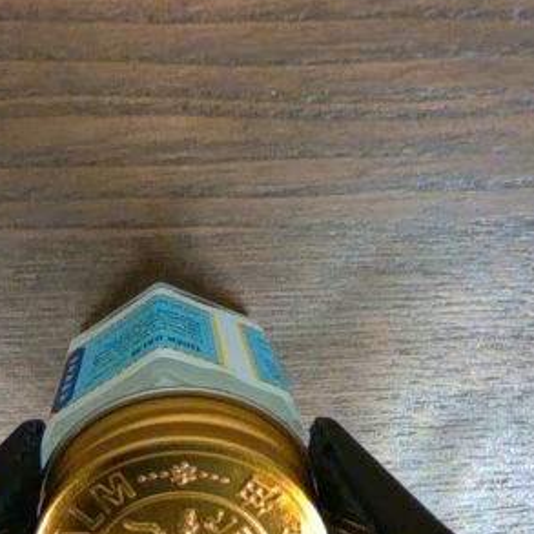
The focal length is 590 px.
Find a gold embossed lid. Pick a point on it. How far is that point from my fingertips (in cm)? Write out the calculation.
Where the fingertips would meet: pixel (180, 451), depth ~ 9.5 cm
Gold embossed lid: pixel (177, 483), depth ~ 7.4 cm
Ahead = object depth - fingertip depth = 7.4 - 9.5 = -2.1 cm
Right of the fingertips ~ 0.0 cm
Down from the fingertips ~ -0.3 cm
Straight-line distance = sqrt(ahead**2 + right**2 + down**2) = sqrt((-2.1)**2 + 0.0**2 + (-0.3)**2) = 2.1 cm
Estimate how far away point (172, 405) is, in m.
0.080
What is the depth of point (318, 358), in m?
0.131
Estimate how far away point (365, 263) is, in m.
0.126
